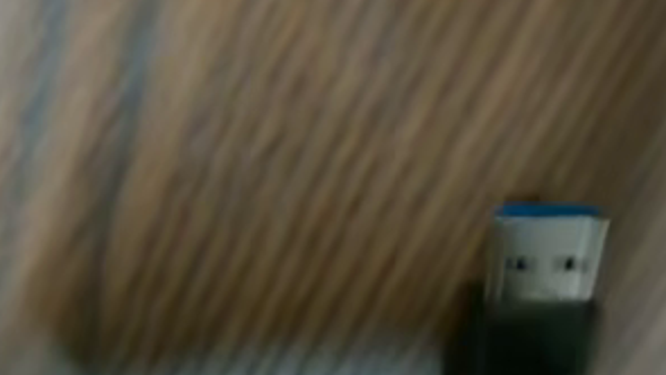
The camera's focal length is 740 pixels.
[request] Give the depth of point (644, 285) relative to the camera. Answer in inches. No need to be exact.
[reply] about 4 inches
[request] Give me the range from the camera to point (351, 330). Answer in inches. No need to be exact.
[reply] about 4 inches
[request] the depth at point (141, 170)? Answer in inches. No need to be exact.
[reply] about 3 inches
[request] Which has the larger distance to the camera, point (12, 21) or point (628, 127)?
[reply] point (628, 127)
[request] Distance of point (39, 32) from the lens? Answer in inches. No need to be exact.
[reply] about 3 inches
